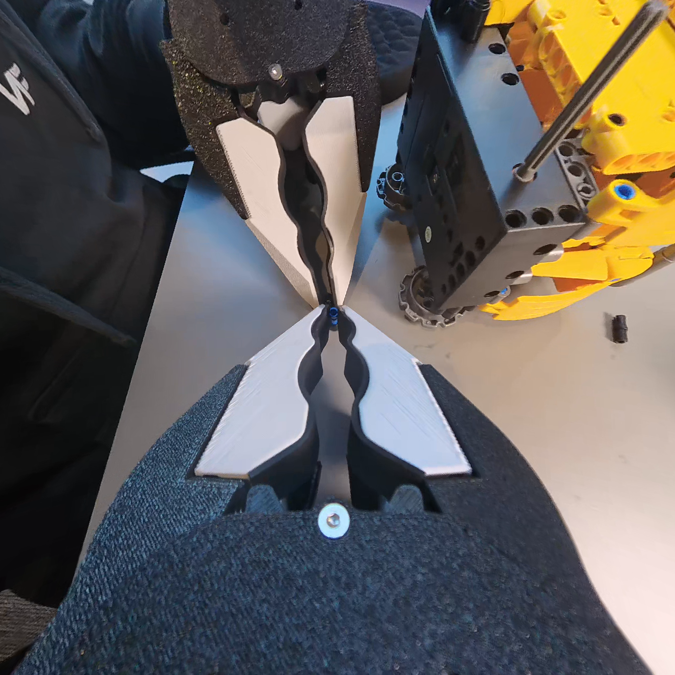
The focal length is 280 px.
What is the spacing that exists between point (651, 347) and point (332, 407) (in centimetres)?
18.1

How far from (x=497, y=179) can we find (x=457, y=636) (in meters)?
0.105

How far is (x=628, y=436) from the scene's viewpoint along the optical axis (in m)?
0.143

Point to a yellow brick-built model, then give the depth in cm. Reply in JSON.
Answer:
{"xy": [610, 144], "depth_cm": 8.1}

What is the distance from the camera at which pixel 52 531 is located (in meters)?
0.164

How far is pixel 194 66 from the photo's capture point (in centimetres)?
11.8

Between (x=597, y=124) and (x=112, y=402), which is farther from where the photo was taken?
(x=112, y=402)

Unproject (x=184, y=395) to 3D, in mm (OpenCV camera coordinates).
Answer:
(-89, 34, 165)

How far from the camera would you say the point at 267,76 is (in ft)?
0.400

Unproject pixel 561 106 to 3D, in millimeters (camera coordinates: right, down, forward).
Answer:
(85, -87, 107)

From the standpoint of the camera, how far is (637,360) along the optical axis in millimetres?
156

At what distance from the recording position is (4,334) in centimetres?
13.8

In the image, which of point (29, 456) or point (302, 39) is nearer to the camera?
point (302, 39)

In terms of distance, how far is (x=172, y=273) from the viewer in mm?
197

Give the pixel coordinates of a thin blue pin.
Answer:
[332,313]

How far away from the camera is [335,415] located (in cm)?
15.5

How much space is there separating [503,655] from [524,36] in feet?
0.602

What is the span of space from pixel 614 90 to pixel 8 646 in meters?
1.366

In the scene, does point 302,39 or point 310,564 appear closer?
point 310,564
